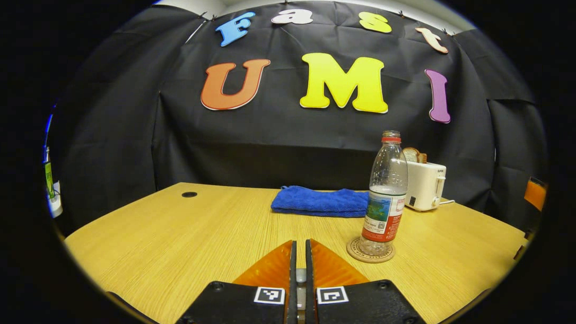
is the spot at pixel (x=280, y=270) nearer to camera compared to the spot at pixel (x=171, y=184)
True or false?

true

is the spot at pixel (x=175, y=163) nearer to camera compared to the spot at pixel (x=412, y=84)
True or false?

false

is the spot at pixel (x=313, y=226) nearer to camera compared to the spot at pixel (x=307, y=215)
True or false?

true

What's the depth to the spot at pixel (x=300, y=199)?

roughly 434 millimetres

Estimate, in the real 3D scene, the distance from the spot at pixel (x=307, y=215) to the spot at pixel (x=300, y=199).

roughly 55 millimetres

